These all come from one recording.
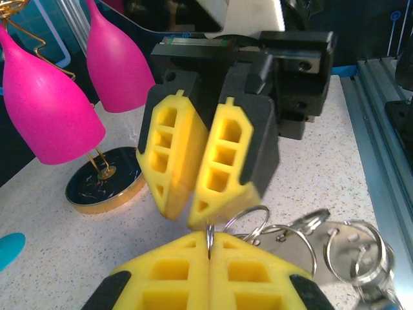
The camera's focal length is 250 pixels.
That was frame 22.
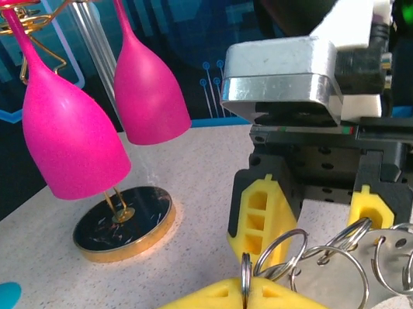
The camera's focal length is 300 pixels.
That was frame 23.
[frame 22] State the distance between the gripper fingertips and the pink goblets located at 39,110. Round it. It's 9 inches.
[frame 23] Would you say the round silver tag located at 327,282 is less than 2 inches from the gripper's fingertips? yes
